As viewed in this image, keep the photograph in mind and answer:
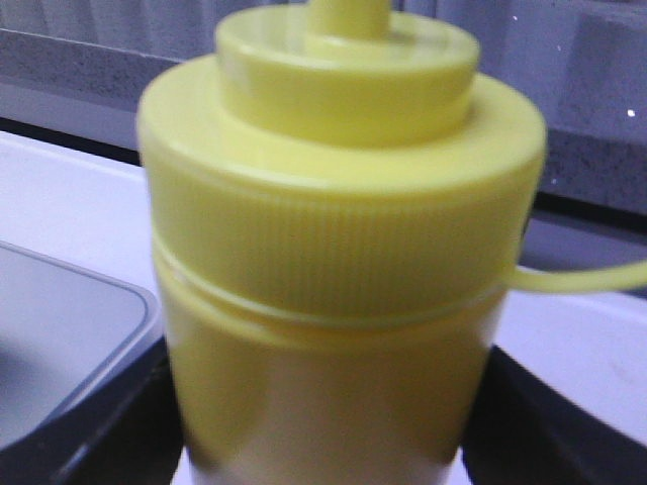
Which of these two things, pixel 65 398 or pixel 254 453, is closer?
pixel 254 453

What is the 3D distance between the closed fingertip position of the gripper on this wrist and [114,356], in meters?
0.12

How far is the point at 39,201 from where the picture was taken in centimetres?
37.5

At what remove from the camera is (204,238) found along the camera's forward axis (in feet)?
0.20

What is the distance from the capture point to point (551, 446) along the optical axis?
71 mm

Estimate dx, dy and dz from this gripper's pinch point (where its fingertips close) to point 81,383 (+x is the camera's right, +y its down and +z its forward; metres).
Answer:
(-0.094, 0.026, 0.075)

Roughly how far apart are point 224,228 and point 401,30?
0.04m

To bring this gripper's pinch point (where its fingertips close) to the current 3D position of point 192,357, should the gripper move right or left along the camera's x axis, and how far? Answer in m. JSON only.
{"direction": "left", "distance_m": 0.022}

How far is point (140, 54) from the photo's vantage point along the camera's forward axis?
36.7 centimetres

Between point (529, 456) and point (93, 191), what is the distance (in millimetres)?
382

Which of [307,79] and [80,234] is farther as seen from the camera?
[80,234]

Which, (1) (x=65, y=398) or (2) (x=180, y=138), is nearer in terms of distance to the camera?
(2) (x=180, y=138)

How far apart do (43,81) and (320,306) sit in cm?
44.8

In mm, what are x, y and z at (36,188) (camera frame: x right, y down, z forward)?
(-220, -33, 390)

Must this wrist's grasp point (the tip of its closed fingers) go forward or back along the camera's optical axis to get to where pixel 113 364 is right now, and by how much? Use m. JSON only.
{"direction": "forward", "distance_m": 0.083}

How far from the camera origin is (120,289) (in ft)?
0.78

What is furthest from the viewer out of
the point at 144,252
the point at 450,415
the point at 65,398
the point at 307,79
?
the point at 144,252

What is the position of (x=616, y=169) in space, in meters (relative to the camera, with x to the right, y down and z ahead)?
(0.164, -0.034, 0.278)

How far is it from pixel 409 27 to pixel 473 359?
5.2 centimetres

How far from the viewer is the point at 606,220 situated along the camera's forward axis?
1.019ft

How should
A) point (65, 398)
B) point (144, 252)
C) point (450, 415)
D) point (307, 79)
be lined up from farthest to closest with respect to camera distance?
point (144, 252) → point (65, 398) → point (450, 415) → point (307, 79)

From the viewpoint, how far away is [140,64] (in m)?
0.37

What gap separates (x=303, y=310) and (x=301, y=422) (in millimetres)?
19

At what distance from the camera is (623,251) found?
1.025ft

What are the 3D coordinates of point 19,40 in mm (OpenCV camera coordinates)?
(-245, -154, 408)

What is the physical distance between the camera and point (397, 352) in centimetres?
6.7

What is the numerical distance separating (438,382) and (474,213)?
0.092ft
